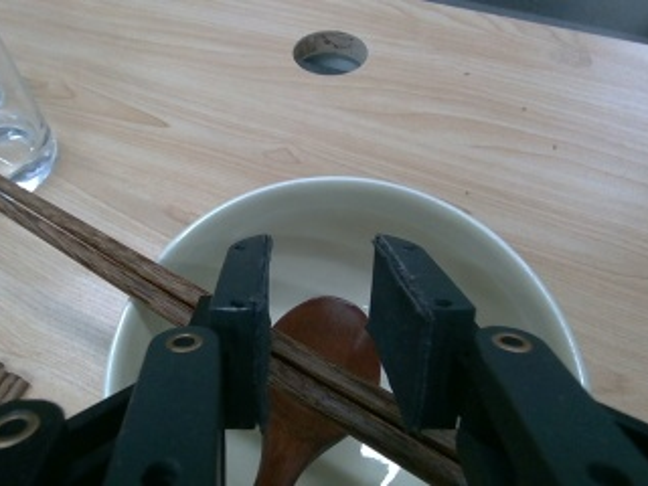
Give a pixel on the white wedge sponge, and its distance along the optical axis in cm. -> There isn't a white wedge sponge in this view.
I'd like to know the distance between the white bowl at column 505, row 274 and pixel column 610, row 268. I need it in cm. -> Approximately 11.0 cm.
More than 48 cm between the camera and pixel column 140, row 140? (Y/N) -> N.
